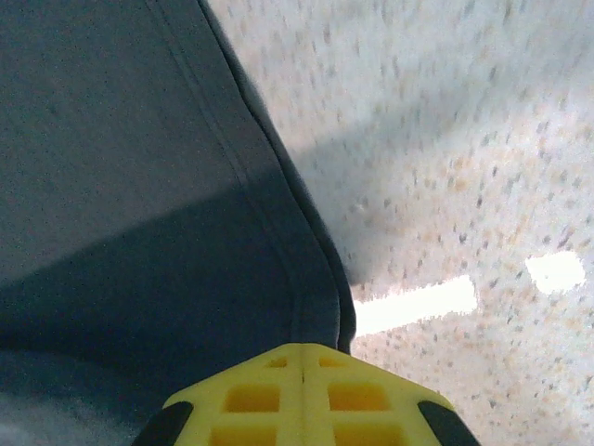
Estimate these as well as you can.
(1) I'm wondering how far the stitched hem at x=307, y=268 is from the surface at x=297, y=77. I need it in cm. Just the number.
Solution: 8.7
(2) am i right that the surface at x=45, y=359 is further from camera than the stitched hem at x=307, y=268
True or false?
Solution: true
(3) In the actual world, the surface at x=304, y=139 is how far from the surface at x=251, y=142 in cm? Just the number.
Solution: 2.6
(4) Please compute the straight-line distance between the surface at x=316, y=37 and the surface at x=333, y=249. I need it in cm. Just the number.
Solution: 9.1
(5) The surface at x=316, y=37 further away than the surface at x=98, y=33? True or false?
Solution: false
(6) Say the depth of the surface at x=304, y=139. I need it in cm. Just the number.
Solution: 15.8
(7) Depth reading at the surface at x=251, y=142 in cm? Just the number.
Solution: 16.7
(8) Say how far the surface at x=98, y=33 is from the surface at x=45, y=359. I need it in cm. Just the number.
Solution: 21.8
